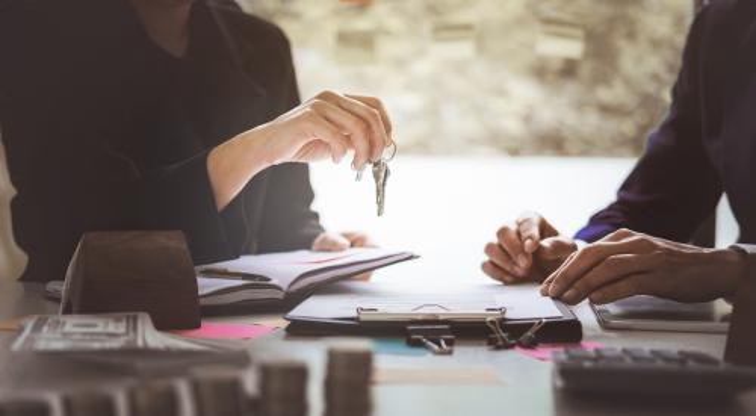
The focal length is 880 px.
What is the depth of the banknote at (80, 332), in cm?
74.9
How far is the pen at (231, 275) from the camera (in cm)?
119.8
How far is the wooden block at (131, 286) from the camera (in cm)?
96.8
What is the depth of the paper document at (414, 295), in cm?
105.6
